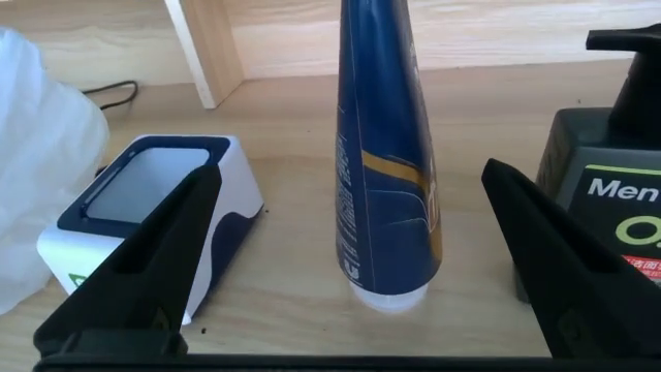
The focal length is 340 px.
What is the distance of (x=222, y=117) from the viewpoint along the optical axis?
461 millimetres

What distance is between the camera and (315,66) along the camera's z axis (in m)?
0.530

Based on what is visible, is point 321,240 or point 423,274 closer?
point 423,274

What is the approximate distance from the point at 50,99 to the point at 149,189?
4.99 inches

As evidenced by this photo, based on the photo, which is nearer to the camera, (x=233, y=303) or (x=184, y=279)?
(x=184, y=279)

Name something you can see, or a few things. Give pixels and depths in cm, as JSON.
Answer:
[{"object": "dark pump bottle", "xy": [598, 145], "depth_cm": 12.9}]

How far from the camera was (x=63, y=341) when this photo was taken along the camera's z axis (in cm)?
6.1

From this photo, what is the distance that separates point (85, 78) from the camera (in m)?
0.603

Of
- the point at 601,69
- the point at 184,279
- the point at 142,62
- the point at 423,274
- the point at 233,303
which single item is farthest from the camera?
the point at 142,62

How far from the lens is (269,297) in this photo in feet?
0.710

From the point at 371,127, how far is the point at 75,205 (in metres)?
0.208

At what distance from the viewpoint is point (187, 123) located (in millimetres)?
459

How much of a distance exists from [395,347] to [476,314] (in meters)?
0.050

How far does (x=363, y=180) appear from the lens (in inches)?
5.16

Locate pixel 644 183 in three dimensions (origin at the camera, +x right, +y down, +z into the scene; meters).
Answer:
(0.123, -0.001, 0.131)

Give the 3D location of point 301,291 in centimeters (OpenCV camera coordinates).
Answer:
(-1.8, 6.8, 21.6)

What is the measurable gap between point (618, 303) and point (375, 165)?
3.06 inches

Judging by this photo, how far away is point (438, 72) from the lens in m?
0.478
